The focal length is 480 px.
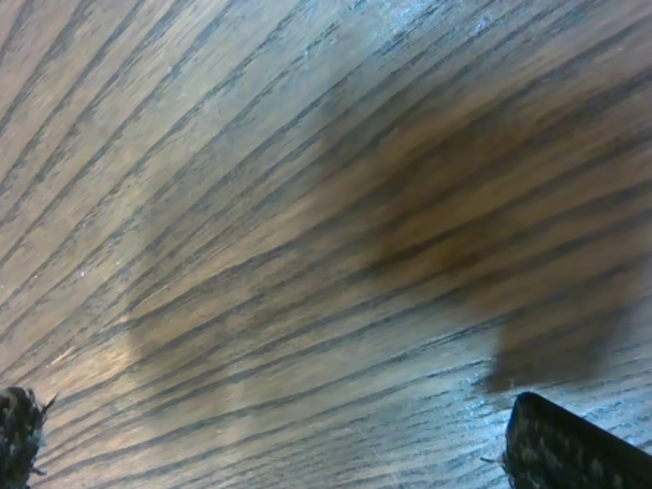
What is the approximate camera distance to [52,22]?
10.6 cm

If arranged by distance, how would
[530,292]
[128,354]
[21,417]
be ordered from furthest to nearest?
1. [128,354]
2. [530,292]
3. [21,417]

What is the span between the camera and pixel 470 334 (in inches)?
4.26

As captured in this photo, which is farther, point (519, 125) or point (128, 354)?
point (128, 354)

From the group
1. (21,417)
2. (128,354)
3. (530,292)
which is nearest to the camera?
(21,417)

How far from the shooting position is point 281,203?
10.8 centimetres

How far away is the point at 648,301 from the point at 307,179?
0.072 m

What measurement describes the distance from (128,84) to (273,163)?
0.039 meters

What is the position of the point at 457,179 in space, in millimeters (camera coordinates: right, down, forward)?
(26, -13, 99)

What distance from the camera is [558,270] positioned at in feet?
0.330

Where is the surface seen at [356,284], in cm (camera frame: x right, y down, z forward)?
(0.7, 0.9, 11.0)

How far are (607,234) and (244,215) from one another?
0.244ft

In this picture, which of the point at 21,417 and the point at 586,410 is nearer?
the point at 21,417

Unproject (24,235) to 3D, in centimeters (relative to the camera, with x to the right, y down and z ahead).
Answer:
(-8.5, -0.2, 12.6)

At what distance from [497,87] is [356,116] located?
27 mm

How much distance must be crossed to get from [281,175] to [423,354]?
2.06 inches

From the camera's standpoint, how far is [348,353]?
116 mm

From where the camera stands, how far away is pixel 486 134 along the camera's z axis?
0.313ft

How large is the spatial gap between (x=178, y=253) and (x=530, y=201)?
0.081 metres

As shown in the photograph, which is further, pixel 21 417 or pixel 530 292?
pixel 530 292

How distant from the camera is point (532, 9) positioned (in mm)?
88

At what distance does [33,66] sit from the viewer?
11.0 centimetres

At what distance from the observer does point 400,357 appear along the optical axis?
0.113m
